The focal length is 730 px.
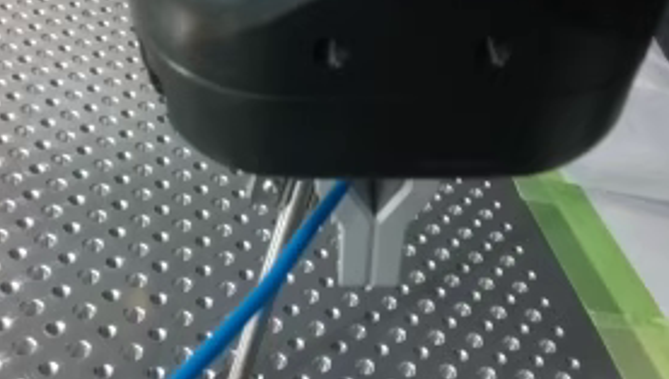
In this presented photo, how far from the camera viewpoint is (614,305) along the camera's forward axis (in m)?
0.404

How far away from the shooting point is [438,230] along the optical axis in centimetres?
41.4

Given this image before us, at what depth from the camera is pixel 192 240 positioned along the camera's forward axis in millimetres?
350

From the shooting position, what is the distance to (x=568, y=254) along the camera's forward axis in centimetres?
43.0

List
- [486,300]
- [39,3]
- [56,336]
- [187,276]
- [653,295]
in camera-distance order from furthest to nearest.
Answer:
[39,3] > [653,295] > [486,300] > [187,276] > [56,336]

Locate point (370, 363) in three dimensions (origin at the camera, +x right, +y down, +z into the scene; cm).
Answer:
(1.6, 7.7, 32.1)

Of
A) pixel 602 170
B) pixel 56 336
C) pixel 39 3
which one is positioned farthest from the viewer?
pixel 602 170

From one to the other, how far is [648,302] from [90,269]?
0.986ft

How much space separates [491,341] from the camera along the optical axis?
1.160 ft

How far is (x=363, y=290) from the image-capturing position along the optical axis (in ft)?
1.169

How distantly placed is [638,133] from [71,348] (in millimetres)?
495

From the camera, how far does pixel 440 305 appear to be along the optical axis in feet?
1.191

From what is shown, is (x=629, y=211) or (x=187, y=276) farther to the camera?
(x=629, y=211)

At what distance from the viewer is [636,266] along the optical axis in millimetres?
440

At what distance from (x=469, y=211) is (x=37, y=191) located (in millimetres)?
239

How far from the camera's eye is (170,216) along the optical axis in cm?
35.9

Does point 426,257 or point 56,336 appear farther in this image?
point 426,257

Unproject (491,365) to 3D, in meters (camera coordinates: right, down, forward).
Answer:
(0.073, 0.082, 0.341)

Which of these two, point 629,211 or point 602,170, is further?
point 602,170

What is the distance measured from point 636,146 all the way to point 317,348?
376 mm

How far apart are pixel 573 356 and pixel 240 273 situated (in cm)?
16.9

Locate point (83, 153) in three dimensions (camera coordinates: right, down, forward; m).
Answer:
(-0.131, -0.019, 0.382)

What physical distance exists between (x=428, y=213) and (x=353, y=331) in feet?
0.373
